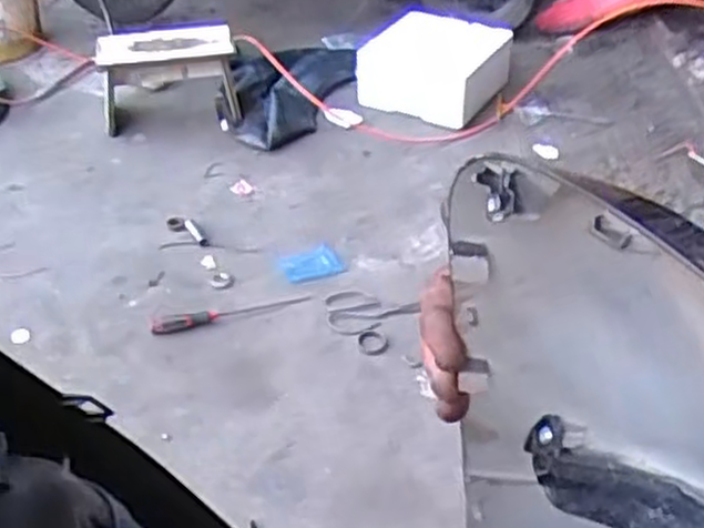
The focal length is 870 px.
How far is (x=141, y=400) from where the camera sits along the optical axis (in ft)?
4.65

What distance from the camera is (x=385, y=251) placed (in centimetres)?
177.2

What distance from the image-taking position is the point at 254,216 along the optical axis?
188.4cm

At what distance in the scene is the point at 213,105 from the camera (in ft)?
7.27

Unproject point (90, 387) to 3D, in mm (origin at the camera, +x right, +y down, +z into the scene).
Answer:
(-438, 207, 1447)

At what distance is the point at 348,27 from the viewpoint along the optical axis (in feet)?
8.36

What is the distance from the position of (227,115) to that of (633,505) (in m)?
1.90

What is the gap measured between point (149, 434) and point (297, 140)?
0.93 metres

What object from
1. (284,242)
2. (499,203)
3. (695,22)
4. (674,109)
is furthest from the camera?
(695,22)

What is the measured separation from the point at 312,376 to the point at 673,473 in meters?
1.10

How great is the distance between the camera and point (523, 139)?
2094mm

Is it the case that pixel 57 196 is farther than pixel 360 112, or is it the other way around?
pixel 360 112

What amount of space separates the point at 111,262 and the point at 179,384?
0.43 m

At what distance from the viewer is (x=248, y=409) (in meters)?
1.44

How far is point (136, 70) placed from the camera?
2162 mm

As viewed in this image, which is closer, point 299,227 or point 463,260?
point 463,260

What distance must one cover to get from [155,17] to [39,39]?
13.91 inches

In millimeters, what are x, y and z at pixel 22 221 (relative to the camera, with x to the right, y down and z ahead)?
(-698, -91, 1827)

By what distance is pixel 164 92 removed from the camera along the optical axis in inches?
86.58

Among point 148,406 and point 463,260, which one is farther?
point 148,406

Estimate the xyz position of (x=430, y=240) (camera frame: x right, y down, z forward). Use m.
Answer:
(0.159, -0.048, 1.781)

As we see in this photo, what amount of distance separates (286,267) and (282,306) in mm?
112

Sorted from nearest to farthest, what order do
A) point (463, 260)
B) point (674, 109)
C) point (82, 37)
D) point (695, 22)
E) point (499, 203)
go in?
point (499, 203) → point (463, 260) → point (674, 109) → point (695, 22) → point (82, 37)
